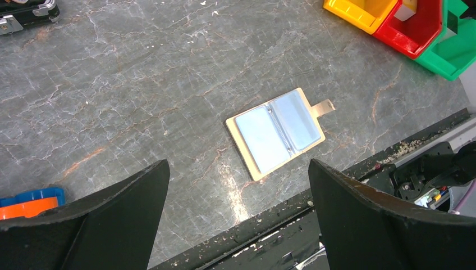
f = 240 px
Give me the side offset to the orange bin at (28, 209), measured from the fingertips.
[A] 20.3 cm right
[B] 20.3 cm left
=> [B]
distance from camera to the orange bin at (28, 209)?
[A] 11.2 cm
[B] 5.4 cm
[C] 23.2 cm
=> [C]
